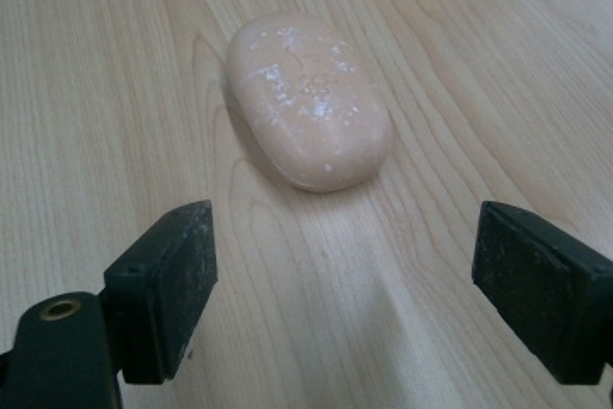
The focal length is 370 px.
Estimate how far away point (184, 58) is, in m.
0.180
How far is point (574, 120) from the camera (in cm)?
18.8
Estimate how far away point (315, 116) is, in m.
0.140
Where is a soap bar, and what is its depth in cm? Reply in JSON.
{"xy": [315, 113], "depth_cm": 14.1}
